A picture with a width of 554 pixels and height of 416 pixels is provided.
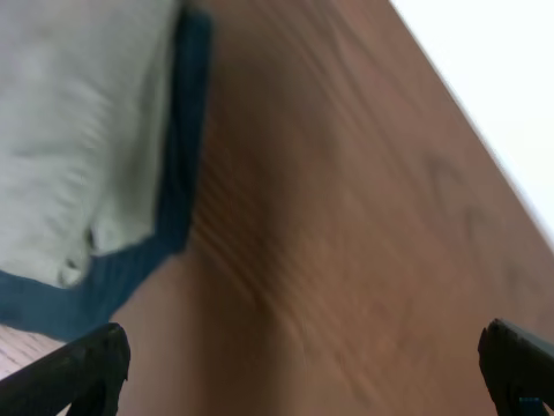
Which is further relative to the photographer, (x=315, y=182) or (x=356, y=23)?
(x=356, y=23)

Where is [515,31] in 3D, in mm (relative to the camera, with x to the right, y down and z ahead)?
(236, -174, 351)

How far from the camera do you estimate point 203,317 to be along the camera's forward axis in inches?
11.78

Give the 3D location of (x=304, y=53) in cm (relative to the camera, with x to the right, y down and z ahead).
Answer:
(2.7, -14.9, 36.2)

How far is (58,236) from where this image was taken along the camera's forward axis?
196mm

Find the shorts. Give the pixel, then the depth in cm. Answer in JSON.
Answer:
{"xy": [38, 128], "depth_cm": 20.2}

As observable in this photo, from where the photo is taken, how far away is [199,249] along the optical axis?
0.991 ft

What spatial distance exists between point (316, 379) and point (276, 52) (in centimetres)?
30.2

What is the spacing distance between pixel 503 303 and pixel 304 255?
304 mm

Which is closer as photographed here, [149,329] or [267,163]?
[149,329]

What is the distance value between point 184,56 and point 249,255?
166 mm

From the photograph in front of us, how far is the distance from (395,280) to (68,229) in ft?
1.000

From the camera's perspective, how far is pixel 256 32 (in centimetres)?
34.1

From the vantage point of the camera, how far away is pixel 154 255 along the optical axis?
0.862 ft

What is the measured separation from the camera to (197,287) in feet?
0.981

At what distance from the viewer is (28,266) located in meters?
0.198

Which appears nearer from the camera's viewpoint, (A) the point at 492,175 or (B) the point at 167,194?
(B) the point at 167,194

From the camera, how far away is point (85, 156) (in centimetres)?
20.4
